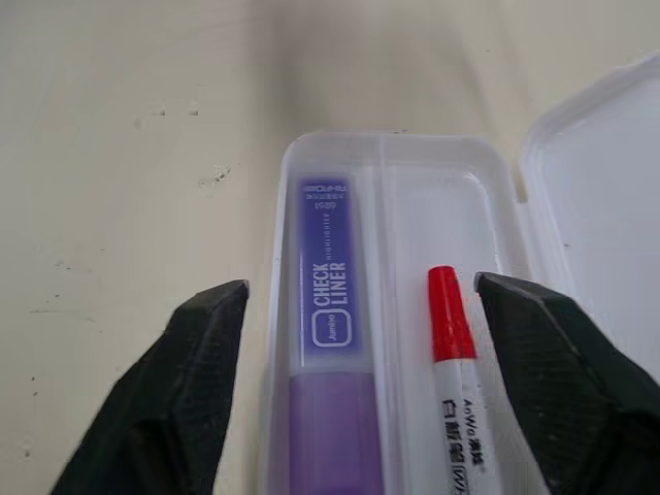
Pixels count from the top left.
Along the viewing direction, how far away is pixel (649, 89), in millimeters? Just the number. 141
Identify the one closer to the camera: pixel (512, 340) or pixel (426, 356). pixel (512, 340)
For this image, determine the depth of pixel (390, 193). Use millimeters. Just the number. 165
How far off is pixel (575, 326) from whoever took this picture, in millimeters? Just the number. 70
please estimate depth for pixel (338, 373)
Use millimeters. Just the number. 123
